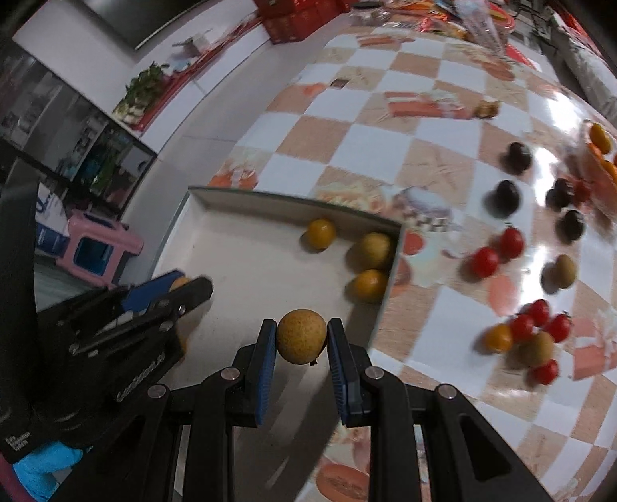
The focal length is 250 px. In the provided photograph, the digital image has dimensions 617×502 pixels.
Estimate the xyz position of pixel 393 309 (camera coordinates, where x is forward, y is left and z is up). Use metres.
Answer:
(0.166, -0.061, -0.041)

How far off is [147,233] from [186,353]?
1.288 metres

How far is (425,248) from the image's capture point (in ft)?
0.569

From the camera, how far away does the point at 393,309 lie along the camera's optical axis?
16.6 cm

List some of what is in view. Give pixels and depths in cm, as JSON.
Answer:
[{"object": "shared white tray", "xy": [211, 200], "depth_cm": 24.1}]

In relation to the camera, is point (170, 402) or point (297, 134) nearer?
point (170, 402)

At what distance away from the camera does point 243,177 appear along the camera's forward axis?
257mm

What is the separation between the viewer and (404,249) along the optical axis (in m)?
0.178

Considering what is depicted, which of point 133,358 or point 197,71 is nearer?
point 133,358

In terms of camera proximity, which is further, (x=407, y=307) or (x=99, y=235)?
(x=99, y=235)

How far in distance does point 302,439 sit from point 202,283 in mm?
138

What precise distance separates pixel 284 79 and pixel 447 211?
1.532m

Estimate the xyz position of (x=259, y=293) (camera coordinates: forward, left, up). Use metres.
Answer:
(0.199, 0.040, -0.035)

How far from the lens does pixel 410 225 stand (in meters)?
0.183

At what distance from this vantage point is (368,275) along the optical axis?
0.522 ft

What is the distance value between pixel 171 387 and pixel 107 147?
1647 millimetres

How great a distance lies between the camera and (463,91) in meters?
0.209

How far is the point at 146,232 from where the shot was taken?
119.6 centimetres
